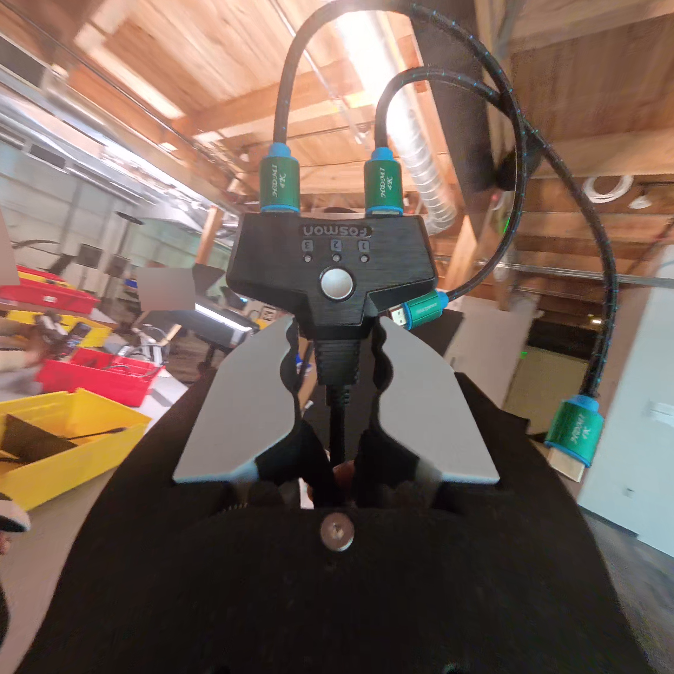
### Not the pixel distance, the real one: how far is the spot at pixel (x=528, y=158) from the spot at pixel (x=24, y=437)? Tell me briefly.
Straight line: 3.20 m.

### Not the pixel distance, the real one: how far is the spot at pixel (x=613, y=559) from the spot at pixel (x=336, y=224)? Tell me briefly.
Straight line: 4.06 m.

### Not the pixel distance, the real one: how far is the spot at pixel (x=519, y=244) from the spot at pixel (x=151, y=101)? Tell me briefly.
Straight line: 5.89 m.

